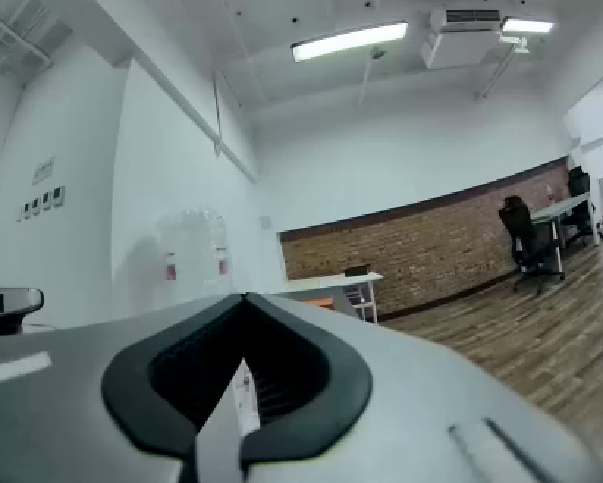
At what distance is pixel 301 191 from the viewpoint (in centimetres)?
290.1

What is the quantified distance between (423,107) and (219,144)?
298.4 centimetres

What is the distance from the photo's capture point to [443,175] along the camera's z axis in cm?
275.6

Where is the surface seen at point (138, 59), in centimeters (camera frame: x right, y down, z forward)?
(-76.1, -86.9, 64.5)

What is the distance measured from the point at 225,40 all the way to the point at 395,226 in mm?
2967

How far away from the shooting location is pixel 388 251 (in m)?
2.912

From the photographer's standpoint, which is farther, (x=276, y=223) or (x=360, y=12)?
(x=276, y=223)

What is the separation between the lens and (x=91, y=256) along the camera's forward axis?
54.5 centimetres

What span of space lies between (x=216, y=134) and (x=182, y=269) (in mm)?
1305

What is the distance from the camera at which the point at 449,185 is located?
2.748 m

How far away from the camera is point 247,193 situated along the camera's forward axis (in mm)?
2405

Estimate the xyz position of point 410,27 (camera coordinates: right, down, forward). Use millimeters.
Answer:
(1424, -2297, 1780)

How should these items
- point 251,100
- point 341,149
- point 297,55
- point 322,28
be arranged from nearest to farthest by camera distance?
point 297,55 < point 322,28 < point 251,100 < point 341,149

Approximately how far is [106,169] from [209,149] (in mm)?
1015

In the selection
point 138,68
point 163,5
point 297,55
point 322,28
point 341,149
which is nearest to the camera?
point 138,68

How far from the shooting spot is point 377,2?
4.588 feet

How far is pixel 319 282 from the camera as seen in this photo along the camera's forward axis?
2.358 meters

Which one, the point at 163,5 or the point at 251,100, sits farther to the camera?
the point at 251,100

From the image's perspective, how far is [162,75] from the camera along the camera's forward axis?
2.638ft

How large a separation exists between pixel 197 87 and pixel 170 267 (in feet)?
4.510

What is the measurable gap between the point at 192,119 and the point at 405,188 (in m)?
2.618

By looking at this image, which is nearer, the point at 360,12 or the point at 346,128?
the point at 360,12

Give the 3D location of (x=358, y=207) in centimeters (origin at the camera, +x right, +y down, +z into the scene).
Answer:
(73.4, -41.1, 284.4)
